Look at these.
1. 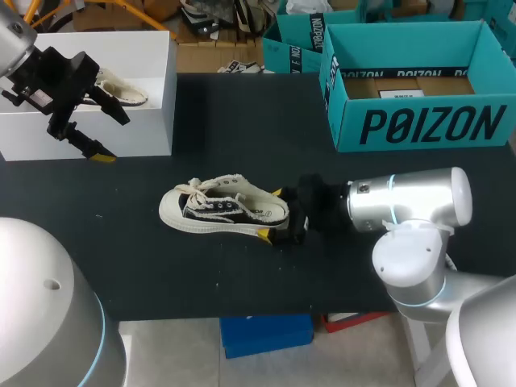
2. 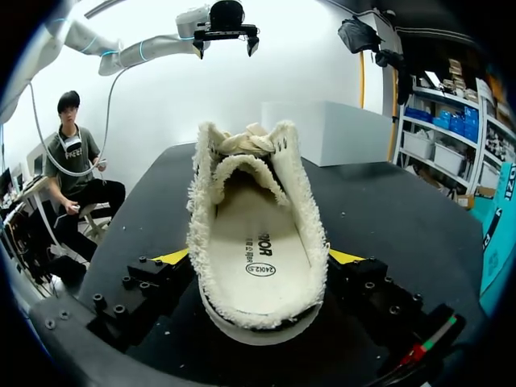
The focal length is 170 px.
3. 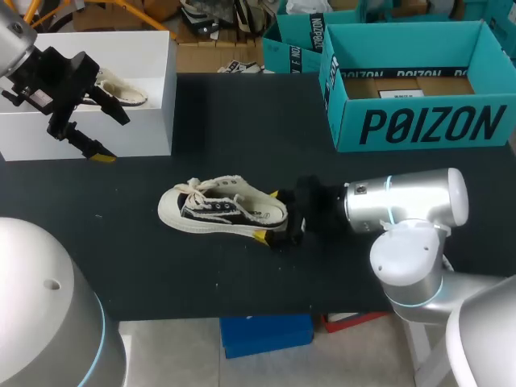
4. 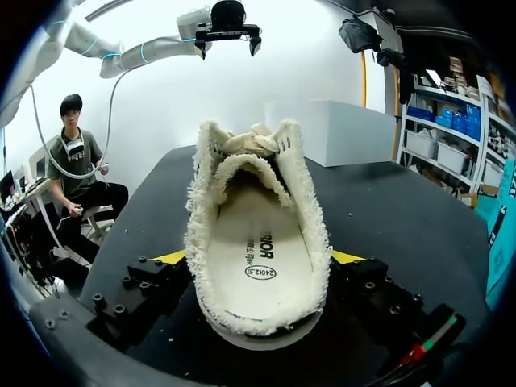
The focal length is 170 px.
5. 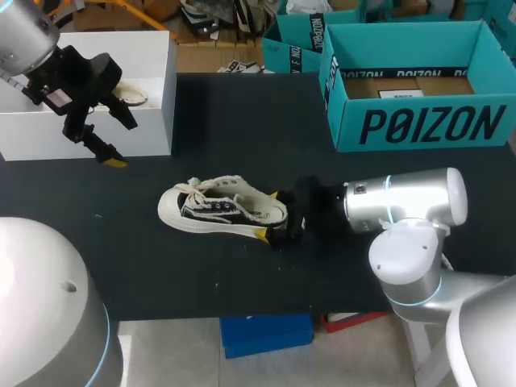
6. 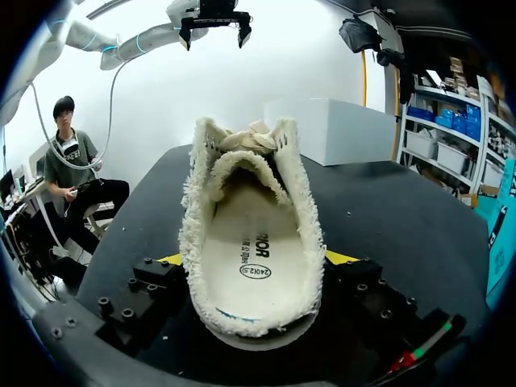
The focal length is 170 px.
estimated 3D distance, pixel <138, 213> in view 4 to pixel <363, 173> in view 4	40.1 centimetres
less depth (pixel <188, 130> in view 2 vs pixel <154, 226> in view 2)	pixel <154, 226> in view 2
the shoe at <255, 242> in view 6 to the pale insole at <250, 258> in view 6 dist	1.3 centimetres
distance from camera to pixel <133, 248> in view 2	13.2 centimetres
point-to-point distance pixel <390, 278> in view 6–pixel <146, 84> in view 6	172.4 centimetres
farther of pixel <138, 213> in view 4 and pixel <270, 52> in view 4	pixel <270, 52> in view 4
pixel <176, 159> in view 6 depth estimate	40.9 centimetres
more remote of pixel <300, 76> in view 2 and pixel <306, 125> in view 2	pixel <300, 76> in view 2
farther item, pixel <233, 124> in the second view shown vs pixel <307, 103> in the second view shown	pixel <233, 124> in the second view shown
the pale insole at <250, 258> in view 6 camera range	8.9 centimetres
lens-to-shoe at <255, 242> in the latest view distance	10.0 centimetres
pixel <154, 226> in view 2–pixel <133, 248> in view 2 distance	3.9 centimetres
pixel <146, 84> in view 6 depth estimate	100.7 centimetres
